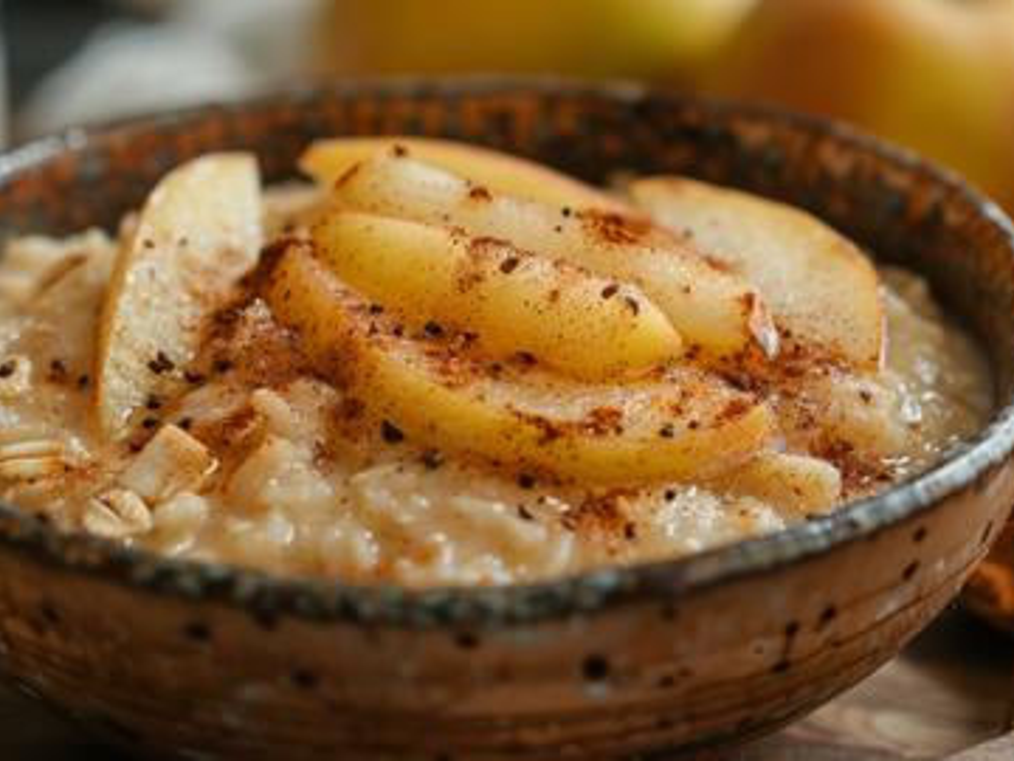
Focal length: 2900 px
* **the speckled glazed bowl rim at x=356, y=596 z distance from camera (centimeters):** 33.8
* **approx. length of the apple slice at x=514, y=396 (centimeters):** 6.5
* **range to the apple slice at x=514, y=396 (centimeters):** 38.1
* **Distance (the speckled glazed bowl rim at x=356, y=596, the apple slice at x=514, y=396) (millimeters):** 52
